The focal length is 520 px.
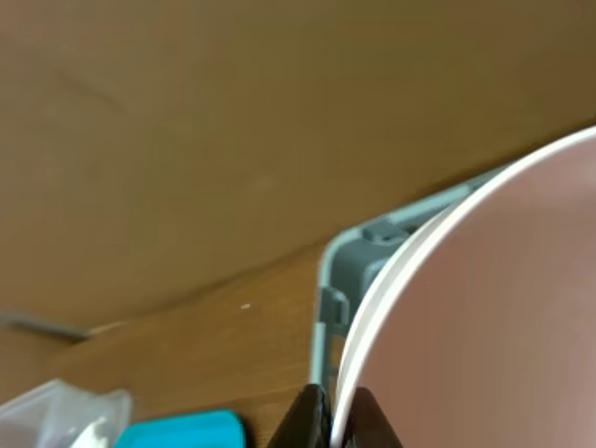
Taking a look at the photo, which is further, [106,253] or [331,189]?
[106,253]

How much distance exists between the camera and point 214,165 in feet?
1.538

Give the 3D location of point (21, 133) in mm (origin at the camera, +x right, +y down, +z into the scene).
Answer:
(-234, -77, 455)

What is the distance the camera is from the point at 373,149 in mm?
429

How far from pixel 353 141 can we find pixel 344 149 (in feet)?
0.046

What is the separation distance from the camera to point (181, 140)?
44.1 cm

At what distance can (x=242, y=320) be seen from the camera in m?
0.634

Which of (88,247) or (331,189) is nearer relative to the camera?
(331,189)

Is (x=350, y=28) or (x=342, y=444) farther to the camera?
(x=350, y=28)

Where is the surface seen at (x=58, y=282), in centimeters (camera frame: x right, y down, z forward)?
(-33.4, 8.2, 74.9)

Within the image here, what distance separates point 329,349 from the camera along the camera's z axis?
38.2 cm

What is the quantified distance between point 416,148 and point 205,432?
39.6 centimetres

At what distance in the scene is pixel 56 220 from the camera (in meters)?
0.587

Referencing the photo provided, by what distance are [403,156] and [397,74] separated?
0.090 meters

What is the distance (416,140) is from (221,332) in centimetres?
37.0

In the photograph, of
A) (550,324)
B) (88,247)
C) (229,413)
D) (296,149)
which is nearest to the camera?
(550,324)

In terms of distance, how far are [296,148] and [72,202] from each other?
25.9cm

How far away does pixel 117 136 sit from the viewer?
17.61 inches

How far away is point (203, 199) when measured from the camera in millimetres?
519

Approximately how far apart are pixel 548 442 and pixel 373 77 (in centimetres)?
27.8

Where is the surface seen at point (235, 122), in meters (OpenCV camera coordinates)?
(-0.049, -0.081, 0.417)

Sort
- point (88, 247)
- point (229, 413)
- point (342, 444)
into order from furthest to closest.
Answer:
point (88, 247) → point (229, 413) → point (342, 444)

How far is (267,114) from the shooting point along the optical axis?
405 millimetres
